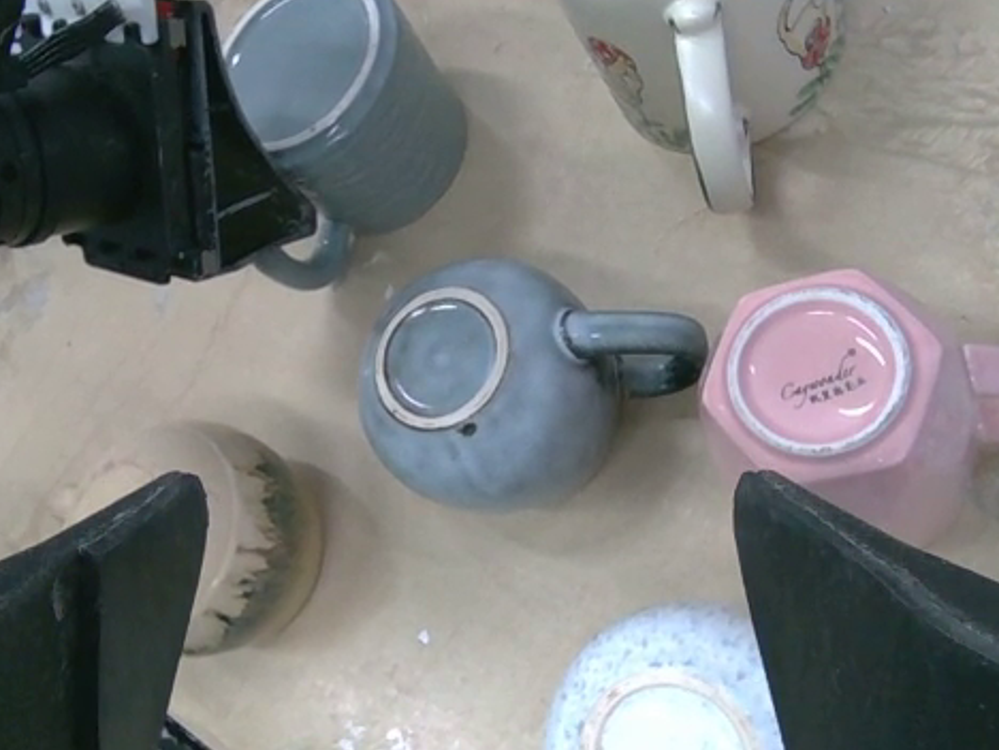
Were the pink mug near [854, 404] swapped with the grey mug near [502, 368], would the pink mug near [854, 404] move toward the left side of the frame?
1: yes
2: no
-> 1
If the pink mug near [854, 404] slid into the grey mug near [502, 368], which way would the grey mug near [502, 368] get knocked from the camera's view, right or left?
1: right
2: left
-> 2
